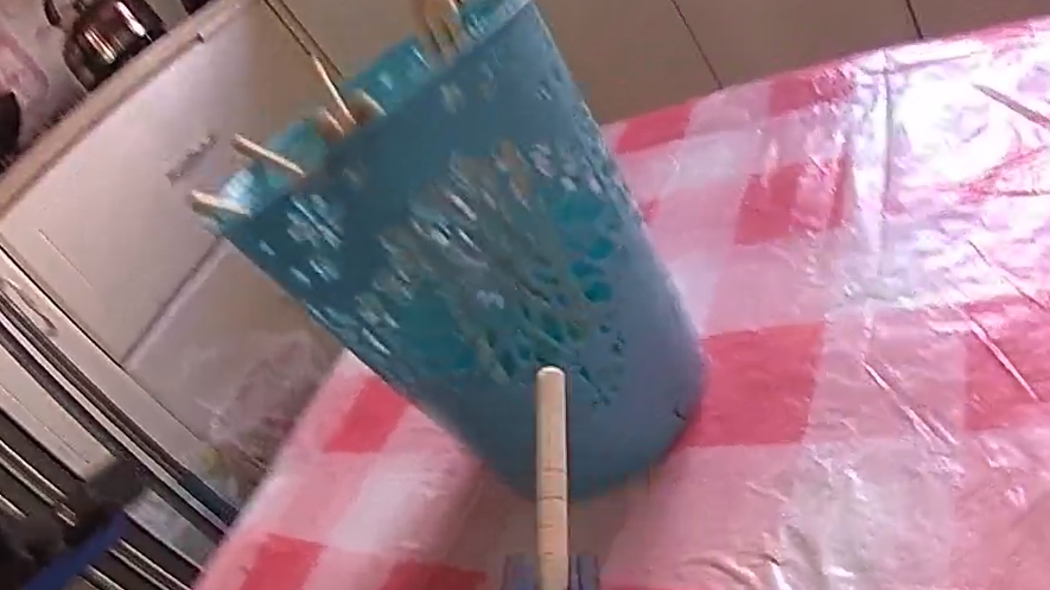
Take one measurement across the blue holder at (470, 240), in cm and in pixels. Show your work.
Physical size ≈ 10.2 cm
Edge pixels: (340, 340), (632, 200)
Size in the image = √((632 - 340)² + (340 - 200)²) = 324 px
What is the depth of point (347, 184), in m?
0.172
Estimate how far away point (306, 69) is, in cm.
137.7
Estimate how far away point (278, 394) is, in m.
0.986
